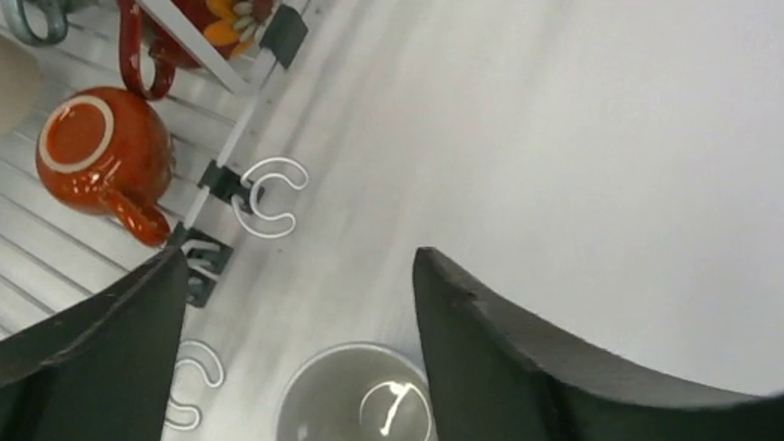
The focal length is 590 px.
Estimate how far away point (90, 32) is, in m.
0.463
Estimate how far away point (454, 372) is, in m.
0.111
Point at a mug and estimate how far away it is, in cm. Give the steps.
Location: (102, 159)
Opposite edges: (45, 122), (170, 184)
Size in pixels = √((170 − 45)² + (184 − 122)²) = 140 px
Actual size ≈ 8.3 cm
Depth = focal length × actual size / size in pixels = 590 × 8.3 / 140 = 35.0 cm
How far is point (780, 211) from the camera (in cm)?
32.1
